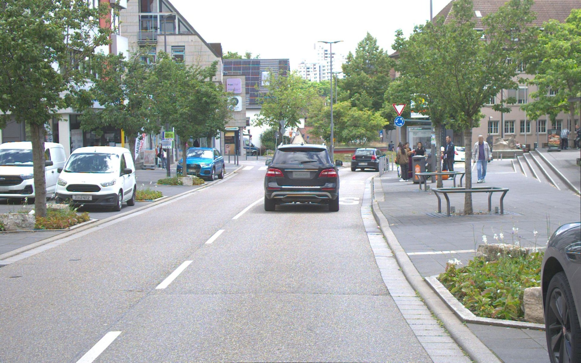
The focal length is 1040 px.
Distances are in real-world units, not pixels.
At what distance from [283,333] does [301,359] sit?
1002 mm

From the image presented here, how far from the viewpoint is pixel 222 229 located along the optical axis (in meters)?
21.0

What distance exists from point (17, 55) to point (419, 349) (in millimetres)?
14901

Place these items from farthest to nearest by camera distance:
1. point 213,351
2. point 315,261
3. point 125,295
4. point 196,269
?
point 315,261
point 196,269
point 125,295
point 213,351

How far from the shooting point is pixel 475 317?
31.3ft

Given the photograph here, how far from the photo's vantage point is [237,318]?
980 centimetres

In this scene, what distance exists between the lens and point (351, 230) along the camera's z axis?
20.5 m

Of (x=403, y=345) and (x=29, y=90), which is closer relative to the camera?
(x=403, y=345)

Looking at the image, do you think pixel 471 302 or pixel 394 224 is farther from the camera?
pixel 394 224

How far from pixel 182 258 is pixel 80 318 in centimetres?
552

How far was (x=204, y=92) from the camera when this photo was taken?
4567 centimetres

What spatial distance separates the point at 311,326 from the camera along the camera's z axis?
942 centimetres

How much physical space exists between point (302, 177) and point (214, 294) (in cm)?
1391

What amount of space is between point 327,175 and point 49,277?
41.5 feet

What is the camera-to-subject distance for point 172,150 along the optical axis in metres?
62.4

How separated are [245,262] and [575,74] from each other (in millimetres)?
43880

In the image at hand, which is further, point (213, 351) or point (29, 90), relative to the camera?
point (29, 90)

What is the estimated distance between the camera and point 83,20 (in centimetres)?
2245

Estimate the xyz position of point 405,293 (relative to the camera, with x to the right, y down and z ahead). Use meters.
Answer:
(1.33, 1.30, 11.73)

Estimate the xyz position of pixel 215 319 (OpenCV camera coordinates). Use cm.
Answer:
(-69, 133, 977)

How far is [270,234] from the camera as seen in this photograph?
768 inches

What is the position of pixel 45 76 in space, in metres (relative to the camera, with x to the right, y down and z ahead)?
(-4.76, -1.98, 20.30)

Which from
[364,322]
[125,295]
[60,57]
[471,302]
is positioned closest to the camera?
[364,322]
